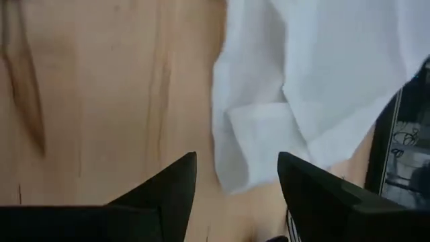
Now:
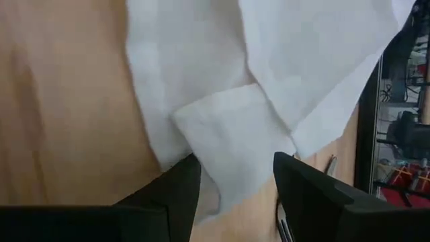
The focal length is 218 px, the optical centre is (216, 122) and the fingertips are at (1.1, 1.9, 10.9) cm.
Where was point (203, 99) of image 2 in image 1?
[249, 106]
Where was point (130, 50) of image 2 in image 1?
[216, 64]
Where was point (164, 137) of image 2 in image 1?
[221, 127]
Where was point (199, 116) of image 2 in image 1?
[244, 117]
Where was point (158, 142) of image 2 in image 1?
[217, 130]
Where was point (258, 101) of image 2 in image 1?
[285, 116]
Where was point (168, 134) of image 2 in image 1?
[223, 126]
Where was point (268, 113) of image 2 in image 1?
[293, 126]
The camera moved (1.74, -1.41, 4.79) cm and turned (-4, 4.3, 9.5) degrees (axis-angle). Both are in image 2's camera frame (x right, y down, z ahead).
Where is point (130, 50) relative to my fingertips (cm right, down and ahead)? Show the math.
In image 1: (216, 64)
Lens distortion: small
With the camera's turn undone = (216, 64) rotated by (4, -4.3, -9.5) degrees = (188, 49)
Disparity in x = 188 - 130 = 58 px
Pixels from centre = 188 - 216 = -28 px
Depth = (focal length · move right - pixels from centre · move ahead) / disparity = (218 · 1.74 - (-28) · 4.79) / 58 = (379.32 - (-134.12)) / 58 = 513.44 / 58 = 8.9 cm
Right of the camera = (x - centre x) · depth / focal length = (130 - 216) · 8.9 / 218 = -3.5 cm
Down from the camera = (y - centre y) · depth / focal length = (50 - 122) · 8.9 / 218 = -2.9 cm
From the fingertips = (right, down, depth) - fingertips = (-3.5, -2.9, 8.9) - (1.1, 1.9, 10.9) = (-4.6, -4.8, -2.0) cm
If I closed now, would that point be between the fingertips? no
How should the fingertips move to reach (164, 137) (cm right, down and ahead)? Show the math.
In image 1: (221, 127)
Lens distortion: small
With the camera's turn undone = (221, 127) rotated by (4, -4.3, -9.5) degrees = (204, 112)
Disparity in x = 204 - 164 = 40 px
Pixels from centre = 204 - 216 = -12 px
Depth = (focal length · move right - pixels from centre · move ahead) / disparity = (218 · 1.74 - (-12) · 4.79) / 40 = (379.32 - (-57.48)) / 40 = 436.8 / 40 = 10.9 cm
Right of the camera = (x - centre x) · depth / focal length = (164 - 216) · 10.9 / 218 = -2.6 cm
Down from the camera = (y - centre y) · depth / focal length = (137 - 122) · 10.9 / 218 = 0.8 cm
From the fingertips = (right, down, depth) - fingertips = (-2.6, 0.8, 10.9) - (1.1, 1.9, 10.9) = (-3.7, -1.1, 0.0) cm
If I closed now, would that point be between the fingertips? maybe
